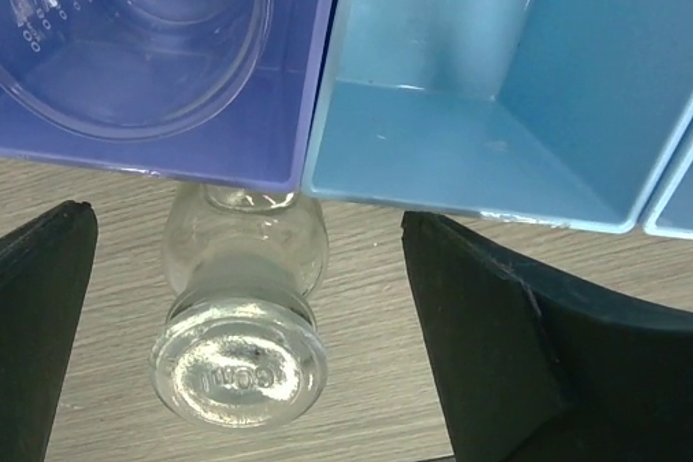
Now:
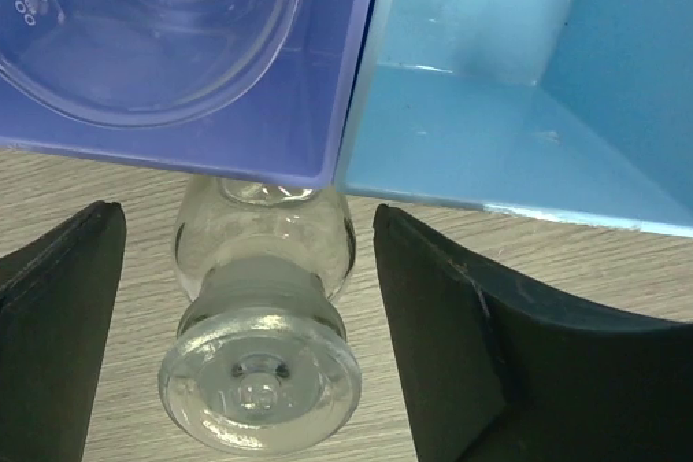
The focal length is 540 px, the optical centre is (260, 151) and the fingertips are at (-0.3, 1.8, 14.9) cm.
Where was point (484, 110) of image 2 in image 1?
[444, 123]
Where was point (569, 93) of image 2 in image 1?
[520, 107]
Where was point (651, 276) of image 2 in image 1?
[611, 276]
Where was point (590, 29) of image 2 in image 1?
[539, 50]
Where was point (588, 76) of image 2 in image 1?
[536, 92]
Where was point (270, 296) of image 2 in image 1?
[248, 288]
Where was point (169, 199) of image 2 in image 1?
[159, 207]
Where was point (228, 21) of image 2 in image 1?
[213, 43]
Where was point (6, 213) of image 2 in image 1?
[6, 221]
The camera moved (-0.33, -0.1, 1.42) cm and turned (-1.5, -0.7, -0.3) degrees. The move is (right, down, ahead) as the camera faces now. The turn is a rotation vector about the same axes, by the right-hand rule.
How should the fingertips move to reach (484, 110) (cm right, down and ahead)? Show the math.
Match in image 1: (444, 123)
Lens distortion: small
Without the rotation = (444, 123) rotated by (1.5, 0.7, 0.3) degrees = (452, 110)
Disparity in x = 452 − 484 = -32 px
Pixels from centre = 452 − 260 = 192 px
Depth = (focal length × move right − pixels from centre × move ahead) / disparity = (540 × (-0.33) − 192 × 1.42) / (-32) = (-178.2 − 272.64) / (-32) = -450.84 / (-32) = 14.1 cm
Right of the camera = (x − centre x) × depth / focal length = (484 − 260) × 14.1 / 540 = 5.8 cm
Down from the camera = (y − centre y) × depth / focal length = (110 − 151) × 14.1 / 540 = -1.1 cm
Offset = (right, down, depth) − fingertips = (5.8, -1.1, 14.1) − (-0.3, 1.8, 14.9) = (6.1, -2.9, -0.8) cm
Is that point where the fingertips would close? no
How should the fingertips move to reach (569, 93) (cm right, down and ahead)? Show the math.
Match in image 1: (520, 107)
Lens distortion: small
Without the rotation = (520, 107) rotated by (1.5, 0.7, 0.3) degrees = (529, 94)
Disparity in x = 529 − 569 = -40 px
Pixels from centre = 529 − 260 = 269 px
Depth = (focal length × move right − pixels from centre × move ahead) / disparity = (540 × (-0.33) − 269 × 1.42) / (-40) = (-178.2 − 381.98) / (-40) = -560.18 / (-40) = 14.0 cm
Right of the camera = (x − centre x) × depth / focal length = (569 − 260) × 14.0 / 540 = 8.0 cm
Down from the camera = (y − centre y) × depth / focal length = (93 − 151) × 14.0 / 540 = -1.5 cm
Offset = (right, down, depth) − fingertips = (8.0, -1.5, 14.0) − (-0.3, 1.8, 14.9) = (8.3, -3.3, -0.9) cm
Is that point where the fingertips would close? no
